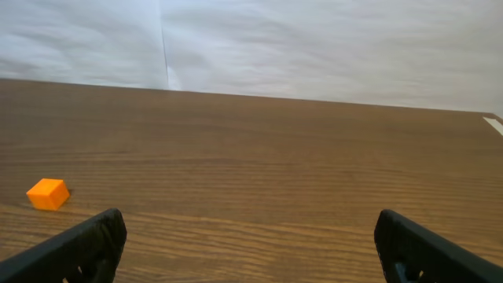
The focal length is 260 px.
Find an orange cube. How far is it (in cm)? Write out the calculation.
Position in the image: (48, 195)
Edges: (38, 182), (59, 206)
Apparent span = √((59 − 38)² + (206 − 182)²) = 32 px
Actual span ≈ 3.9 cm
Distance from the camera = focal length × actual span / apparent span = 260 × 3.9 / 32 = 31.7 cm
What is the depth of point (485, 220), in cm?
34.0
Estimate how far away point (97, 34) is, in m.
0.57
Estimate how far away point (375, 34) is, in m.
0.55
